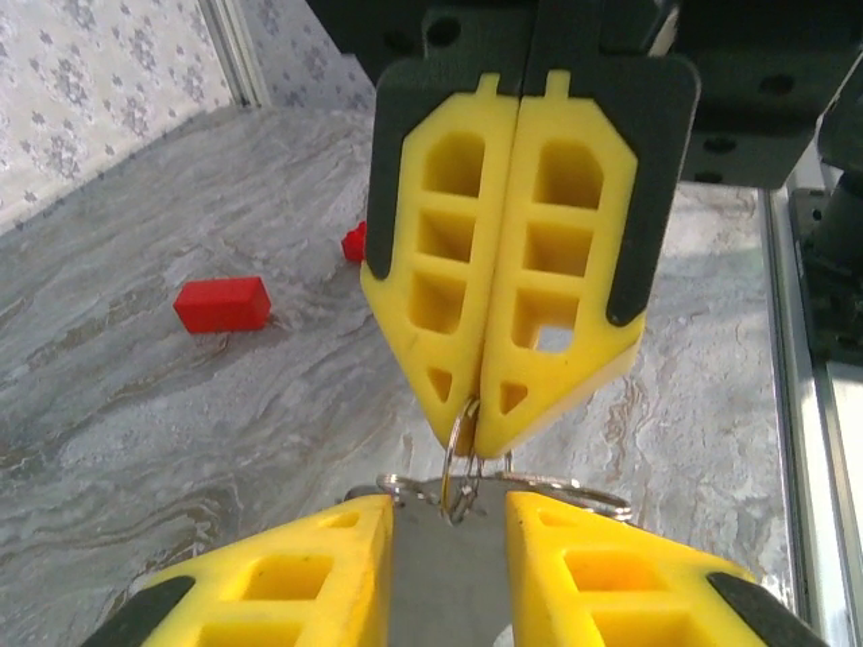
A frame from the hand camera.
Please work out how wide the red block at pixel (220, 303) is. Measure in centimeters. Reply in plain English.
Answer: The red block at pixel (220, 303): about 3.8 centimeters.
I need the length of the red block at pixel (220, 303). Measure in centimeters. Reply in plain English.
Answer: That's around 6.8 centimeters.
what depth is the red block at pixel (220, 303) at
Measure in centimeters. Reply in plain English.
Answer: It's roughly 38.4 centimeters from the lens.
